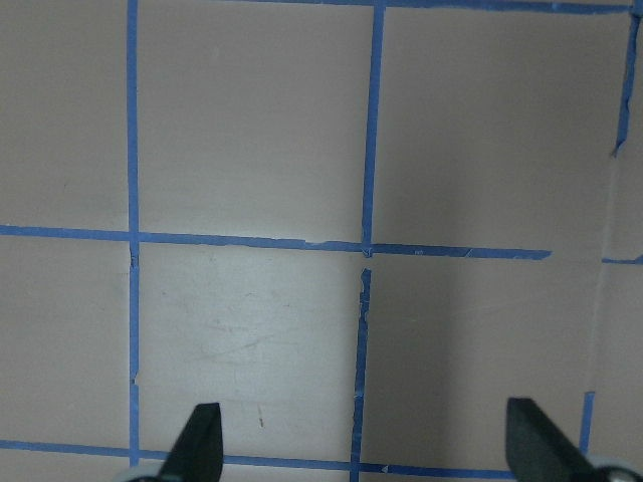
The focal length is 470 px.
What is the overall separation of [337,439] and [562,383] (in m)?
0.244

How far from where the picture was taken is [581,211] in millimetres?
465

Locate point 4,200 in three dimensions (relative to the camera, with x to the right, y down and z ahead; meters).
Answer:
(-0.330, -0.044, 0.479)

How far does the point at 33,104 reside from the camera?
1.531ft

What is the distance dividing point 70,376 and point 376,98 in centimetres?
43.3

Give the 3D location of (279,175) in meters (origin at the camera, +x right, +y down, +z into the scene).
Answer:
(-0.045, -0.068, 0.468)

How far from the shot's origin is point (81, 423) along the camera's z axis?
0.506 metres

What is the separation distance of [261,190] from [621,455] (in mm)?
473

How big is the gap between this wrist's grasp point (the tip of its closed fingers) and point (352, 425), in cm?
36.5

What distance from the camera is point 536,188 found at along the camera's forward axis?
18.25 inches

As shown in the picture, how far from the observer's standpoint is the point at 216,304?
486mm

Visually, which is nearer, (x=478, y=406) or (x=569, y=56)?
(x=569, y=56)

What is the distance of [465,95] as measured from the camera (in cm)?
45.5

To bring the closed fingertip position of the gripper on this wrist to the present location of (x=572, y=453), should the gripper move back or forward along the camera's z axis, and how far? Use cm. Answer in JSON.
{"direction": "back", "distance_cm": 4.9}

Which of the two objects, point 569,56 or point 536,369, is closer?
point 569,56

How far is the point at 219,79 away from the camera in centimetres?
45.9

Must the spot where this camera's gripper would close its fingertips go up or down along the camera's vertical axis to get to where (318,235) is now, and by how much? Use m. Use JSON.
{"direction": "up", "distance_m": 0.065}

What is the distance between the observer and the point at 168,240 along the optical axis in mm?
479

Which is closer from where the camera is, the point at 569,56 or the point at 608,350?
the point at 569,56

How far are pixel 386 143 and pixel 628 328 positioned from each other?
314mm

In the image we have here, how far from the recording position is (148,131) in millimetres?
467

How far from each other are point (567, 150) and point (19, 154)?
1.803 feet

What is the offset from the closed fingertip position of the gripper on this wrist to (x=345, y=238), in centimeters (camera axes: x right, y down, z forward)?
(0.9, -6.2, 31.4)

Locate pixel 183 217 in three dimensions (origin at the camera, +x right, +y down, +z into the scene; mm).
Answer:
(-144, -26, 476)

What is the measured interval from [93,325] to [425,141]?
0.393 meters
